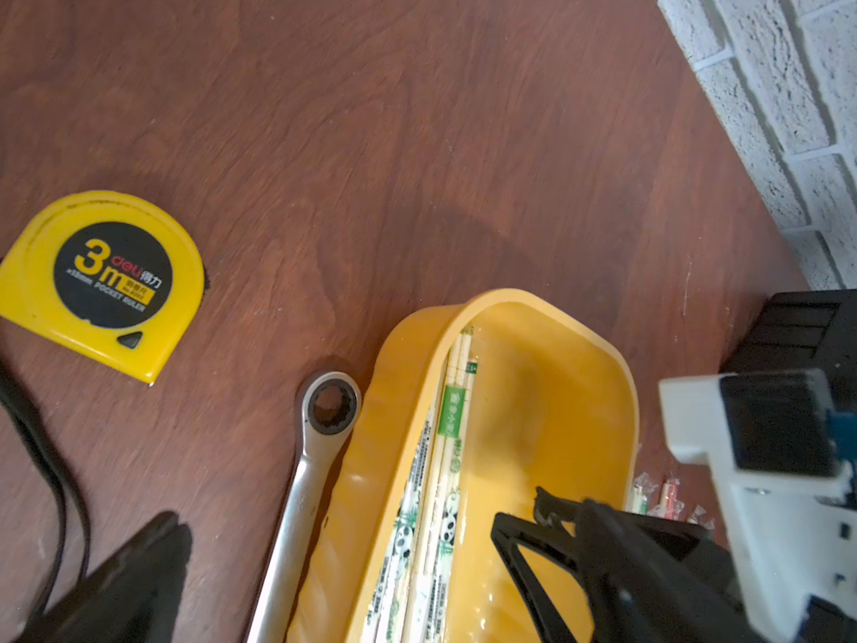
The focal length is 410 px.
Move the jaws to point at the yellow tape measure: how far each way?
left by 9.8 centimetres, up by 2.7 centimetres
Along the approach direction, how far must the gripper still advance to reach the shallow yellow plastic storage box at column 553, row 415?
roughly 14.8 centimetres
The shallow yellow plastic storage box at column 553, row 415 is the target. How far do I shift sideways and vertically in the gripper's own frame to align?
right by 11.1 centimetres, down by 11.4 centimetres
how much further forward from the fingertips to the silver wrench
roughly 10.1 centimetres
